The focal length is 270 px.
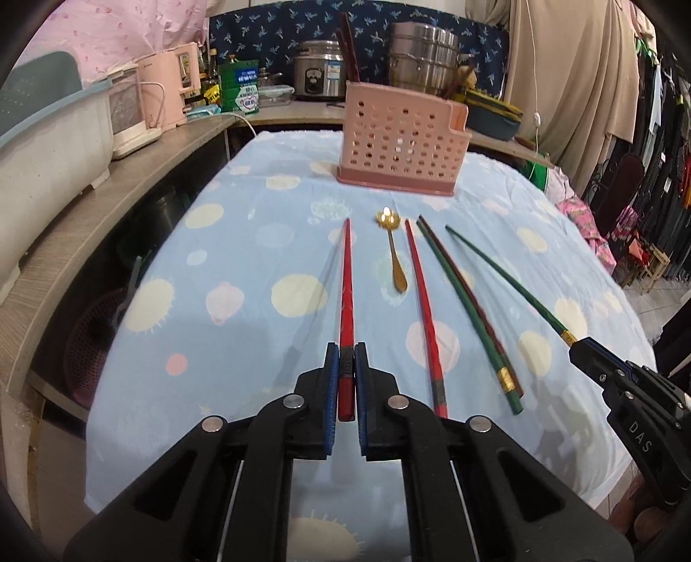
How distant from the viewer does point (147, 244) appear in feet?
1.570

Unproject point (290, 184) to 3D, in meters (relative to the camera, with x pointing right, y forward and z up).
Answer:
(-0.077, 0.345, 0.133)

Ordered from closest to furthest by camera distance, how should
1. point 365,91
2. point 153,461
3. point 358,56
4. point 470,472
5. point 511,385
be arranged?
point 470,472, point 153,461, point 511,385, point 365,91, point 358,56

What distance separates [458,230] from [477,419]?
0.935 ft

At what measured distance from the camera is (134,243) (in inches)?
18.94

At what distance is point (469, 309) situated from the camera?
0.721ft

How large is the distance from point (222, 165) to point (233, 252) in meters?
0.593

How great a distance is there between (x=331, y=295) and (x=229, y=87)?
74.1 centimetres

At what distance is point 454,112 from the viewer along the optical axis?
32.9 centimetres

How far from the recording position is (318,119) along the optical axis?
631mm

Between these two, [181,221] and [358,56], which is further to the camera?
[358,56]

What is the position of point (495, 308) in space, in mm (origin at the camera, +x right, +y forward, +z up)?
(144, 226, -27)

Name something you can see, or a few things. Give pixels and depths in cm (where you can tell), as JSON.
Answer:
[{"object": "pink utensil holder", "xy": [400, 138], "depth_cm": 31.4}, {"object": "red chopstick", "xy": [346, 277]}]

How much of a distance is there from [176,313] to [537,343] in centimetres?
32.8

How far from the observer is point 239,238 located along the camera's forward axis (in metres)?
0.262

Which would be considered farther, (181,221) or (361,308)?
(181,221)

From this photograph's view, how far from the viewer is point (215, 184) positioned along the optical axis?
0.343 meters

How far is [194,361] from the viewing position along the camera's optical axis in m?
0.166
